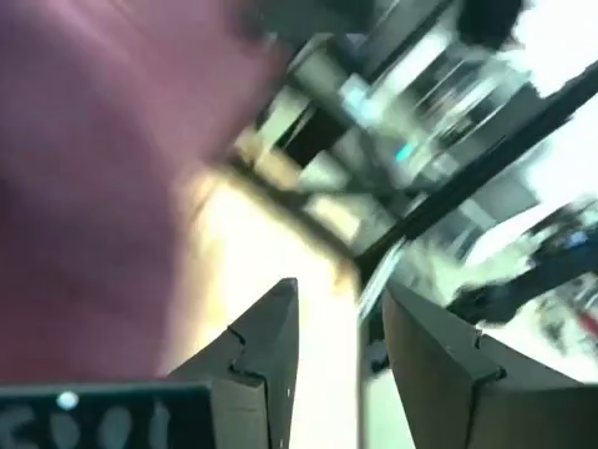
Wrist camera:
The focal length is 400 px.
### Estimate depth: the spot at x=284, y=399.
around 79 mm

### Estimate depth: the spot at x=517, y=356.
around 66 mm

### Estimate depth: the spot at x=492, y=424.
around 56 mm

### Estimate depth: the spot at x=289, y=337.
around 81 mm

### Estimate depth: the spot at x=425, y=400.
around 79 mm

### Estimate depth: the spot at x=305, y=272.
around 699 mm

